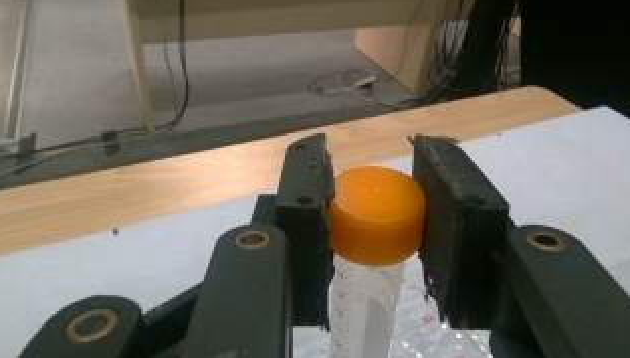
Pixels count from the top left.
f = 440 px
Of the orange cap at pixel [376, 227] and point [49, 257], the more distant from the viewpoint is point [49, 257].
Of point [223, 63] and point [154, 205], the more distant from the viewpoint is point [223, 63].
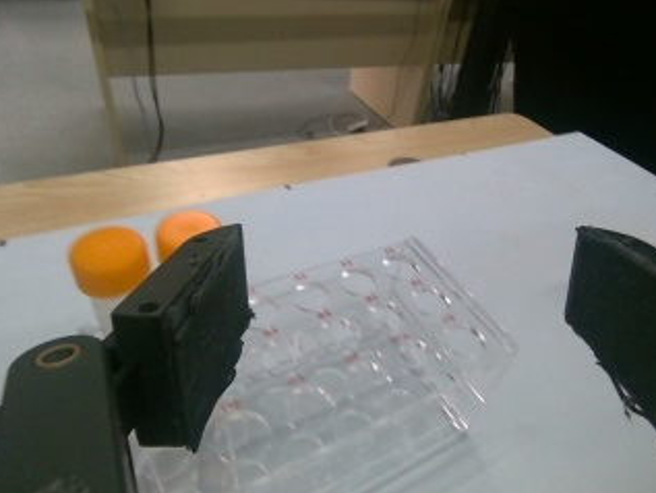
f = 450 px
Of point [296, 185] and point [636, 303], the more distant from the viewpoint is point [296, 185].
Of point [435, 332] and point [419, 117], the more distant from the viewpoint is point [419, 117].
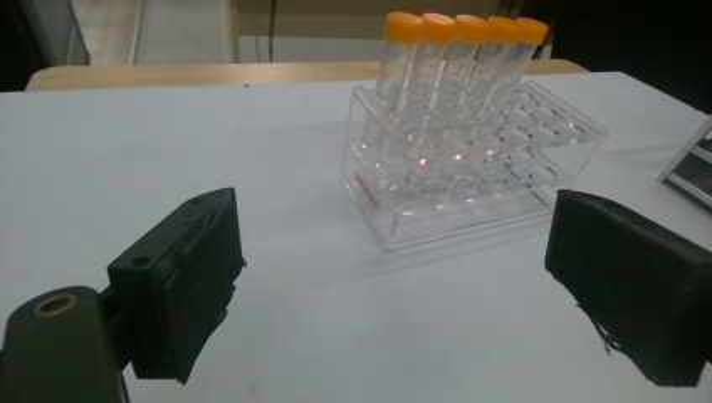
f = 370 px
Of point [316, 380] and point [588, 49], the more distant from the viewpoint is point [588, 49].
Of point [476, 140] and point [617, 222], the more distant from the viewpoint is point [476, 140].
